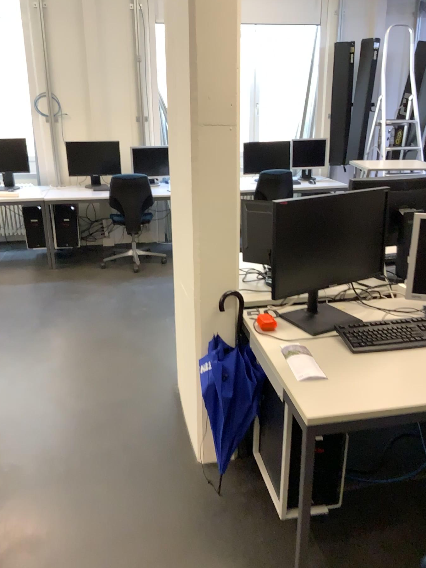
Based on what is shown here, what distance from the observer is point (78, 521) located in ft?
6.54

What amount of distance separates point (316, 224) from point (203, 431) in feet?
3.73

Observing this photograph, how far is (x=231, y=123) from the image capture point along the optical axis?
1.86 m

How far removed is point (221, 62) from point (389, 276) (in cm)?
123

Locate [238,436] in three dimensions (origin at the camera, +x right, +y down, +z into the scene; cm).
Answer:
(11, 64, 210)

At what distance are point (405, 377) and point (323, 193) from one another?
711 mm

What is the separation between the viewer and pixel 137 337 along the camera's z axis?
357 centimetres

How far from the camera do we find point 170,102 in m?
1.84

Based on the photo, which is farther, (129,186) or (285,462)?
(129,186)

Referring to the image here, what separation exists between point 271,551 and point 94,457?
931 millimetres

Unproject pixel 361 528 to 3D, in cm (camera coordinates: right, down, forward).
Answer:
(57, 95, 195)

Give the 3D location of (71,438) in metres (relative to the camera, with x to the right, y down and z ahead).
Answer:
(-0.70, 0.76, 2.49)

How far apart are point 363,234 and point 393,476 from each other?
1.08 meters

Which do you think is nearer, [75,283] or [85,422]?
[85,422]

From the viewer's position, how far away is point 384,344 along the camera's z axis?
5.90 feet

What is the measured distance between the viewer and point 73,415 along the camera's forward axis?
268cm

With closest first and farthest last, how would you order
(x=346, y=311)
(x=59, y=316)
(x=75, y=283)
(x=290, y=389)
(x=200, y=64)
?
(x=290, y=389) → (x=200, y=64) → (x=346, y=311) → (x=59, y=316) → (x=75, y=283)

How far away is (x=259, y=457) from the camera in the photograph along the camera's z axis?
2.07 metres

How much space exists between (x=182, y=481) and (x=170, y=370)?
0.98m

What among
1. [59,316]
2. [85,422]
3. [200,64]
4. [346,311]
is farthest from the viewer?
[59,316]

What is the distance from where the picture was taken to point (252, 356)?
2.04m

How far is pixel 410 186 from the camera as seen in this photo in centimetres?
251

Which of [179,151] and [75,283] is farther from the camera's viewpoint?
[75,283]
